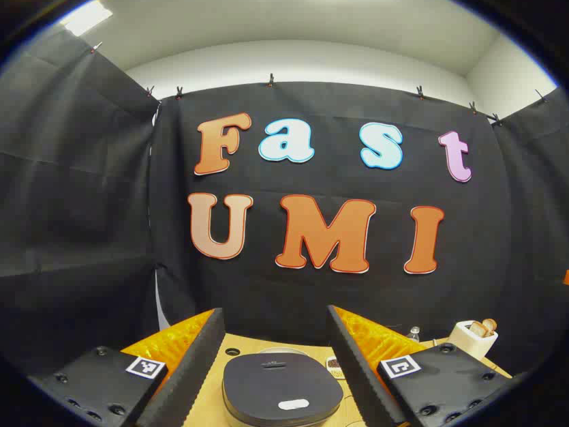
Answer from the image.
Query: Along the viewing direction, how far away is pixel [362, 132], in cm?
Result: 81.8 centimeters
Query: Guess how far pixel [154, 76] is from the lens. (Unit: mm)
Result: 979 millimeters
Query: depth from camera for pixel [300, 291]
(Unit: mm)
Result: 815 millimeters
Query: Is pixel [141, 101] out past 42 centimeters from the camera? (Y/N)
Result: Y
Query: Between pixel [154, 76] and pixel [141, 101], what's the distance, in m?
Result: 0.418 meters
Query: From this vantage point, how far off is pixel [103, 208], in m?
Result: 0.653 meters
